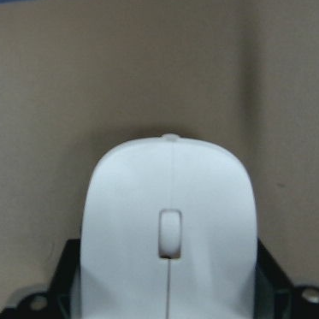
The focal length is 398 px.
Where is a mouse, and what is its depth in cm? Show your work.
Location: (169, 199)
Opposite edges: (82, 226), (257, 226)
Span in pixels = 257 − 82 = 175 px
Real span ≈ 5.7 cm
Distance from the camera = focal length × real span / span in pixels = 398 × 5.7 / 175 = 13.0 cm
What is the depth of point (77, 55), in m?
0.136
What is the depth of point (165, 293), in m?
0.130
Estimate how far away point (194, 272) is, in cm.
12.9
